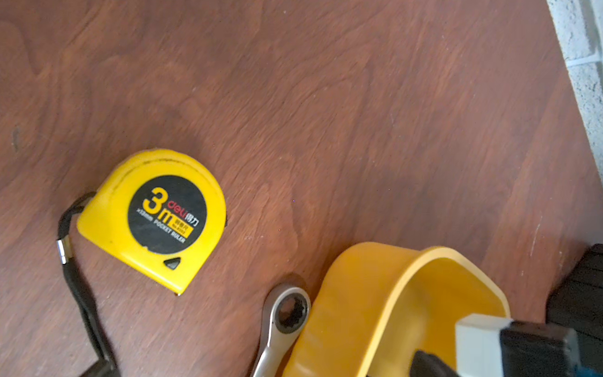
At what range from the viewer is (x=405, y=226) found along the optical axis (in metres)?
0.28

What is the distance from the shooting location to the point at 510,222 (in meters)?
0.39

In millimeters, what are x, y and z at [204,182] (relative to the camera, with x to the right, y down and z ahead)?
(-46, -3, 142)

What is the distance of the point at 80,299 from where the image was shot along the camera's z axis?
0.438 feet

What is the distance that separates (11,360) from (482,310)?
306 millimetres

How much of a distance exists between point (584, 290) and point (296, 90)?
0.52 m

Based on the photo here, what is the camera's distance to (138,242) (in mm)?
130

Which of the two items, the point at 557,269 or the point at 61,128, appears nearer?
the point at 61,128

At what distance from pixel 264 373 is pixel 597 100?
0.58 metres

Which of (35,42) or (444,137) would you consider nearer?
(35,42)

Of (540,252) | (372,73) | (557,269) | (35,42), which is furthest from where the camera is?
(557,269)

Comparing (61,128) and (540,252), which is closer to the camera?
(61,128)

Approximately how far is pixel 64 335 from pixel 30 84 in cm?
10.9

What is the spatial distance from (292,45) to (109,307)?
0.566ft

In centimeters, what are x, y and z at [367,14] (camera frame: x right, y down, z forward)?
(4.6, -11.6, 22.7)

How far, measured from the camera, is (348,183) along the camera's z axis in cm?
23.4

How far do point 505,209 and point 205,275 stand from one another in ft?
1.16

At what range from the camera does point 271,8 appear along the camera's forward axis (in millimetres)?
182

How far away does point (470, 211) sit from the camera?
1.107 feet

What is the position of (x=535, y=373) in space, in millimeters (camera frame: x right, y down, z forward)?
(110, 82, 159)

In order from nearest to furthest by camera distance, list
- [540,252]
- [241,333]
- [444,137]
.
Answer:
[241,333] → [444,137] → [540,252]

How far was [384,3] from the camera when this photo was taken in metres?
0.23

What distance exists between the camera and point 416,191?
28.1cm
